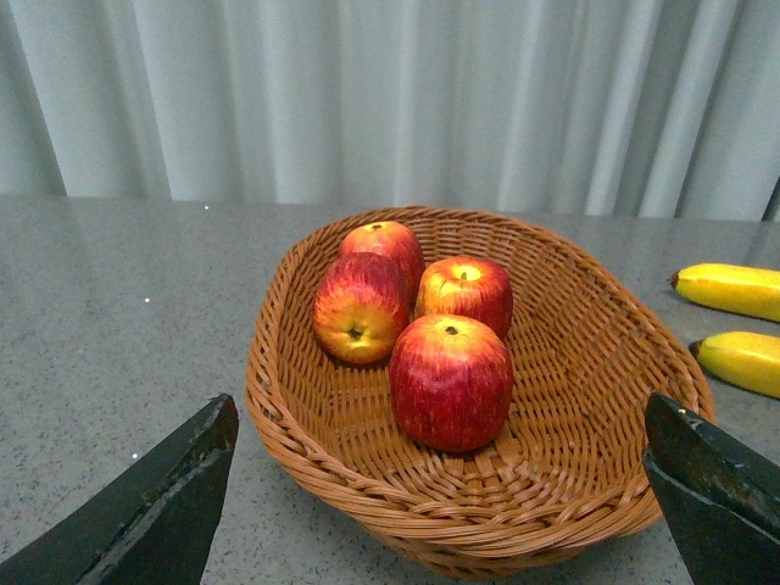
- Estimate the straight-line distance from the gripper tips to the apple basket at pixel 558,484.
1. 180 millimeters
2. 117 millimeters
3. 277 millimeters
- 1.
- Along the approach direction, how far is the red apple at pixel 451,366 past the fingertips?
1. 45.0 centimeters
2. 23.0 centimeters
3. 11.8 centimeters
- 3.
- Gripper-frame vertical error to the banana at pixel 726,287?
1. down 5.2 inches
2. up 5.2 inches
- 1.
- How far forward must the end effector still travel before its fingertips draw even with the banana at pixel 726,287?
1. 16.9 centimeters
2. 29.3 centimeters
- 2.
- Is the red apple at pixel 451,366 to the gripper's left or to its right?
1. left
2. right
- 2.
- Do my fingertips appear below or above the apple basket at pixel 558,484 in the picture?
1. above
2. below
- 1.
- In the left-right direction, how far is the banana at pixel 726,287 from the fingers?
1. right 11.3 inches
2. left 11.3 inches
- 1.
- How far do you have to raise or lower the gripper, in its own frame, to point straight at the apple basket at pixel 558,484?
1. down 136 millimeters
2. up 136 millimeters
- 1.
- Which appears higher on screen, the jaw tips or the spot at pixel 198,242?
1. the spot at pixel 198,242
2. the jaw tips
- 1.
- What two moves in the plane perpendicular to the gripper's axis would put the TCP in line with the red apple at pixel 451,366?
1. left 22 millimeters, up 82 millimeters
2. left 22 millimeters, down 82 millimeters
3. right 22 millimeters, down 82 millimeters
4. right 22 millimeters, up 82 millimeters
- 3.
